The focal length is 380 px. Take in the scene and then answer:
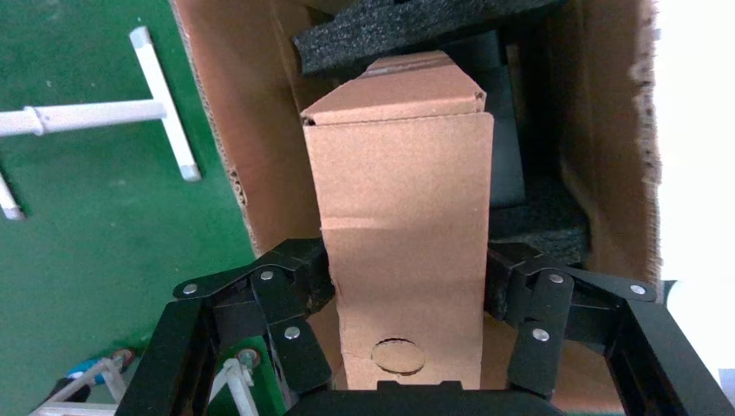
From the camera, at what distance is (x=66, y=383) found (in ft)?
4.158

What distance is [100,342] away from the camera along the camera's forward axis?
50.95 inches

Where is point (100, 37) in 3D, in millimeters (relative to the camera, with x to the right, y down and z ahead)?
(-610, -400, 852)

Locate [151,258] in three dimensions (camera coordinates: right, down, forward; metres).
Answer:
(-0.635, 0.135, 1.096)

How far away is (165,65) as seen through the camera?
0.852 m

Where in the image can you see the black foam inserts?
(417, 35)

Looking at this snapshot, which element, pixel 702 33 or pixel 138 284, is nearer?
pixel 702 33

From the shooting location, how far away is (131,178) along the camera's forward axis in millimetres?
1001

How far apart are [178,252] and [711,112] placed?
1.135m

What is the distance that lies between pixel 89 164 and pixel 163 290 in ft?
1.346

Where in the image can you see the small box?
(403, 199)

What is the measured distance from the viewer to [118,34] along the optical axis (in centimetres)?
83.9

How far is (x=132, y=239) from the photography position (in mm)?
1085

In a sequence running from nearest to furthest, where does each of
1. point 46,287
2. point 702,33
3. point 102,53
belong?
point 702,33, point 102,53, point 46,287

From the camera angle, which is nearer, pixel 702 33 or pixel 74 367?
pixel 702 33

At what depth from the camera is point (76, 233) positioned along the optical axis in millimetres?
1127

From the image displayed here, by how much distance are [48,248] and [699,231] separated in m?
1.580

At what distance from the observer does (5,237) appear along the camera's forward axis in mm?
1209

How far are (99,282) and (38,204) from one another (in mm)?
289
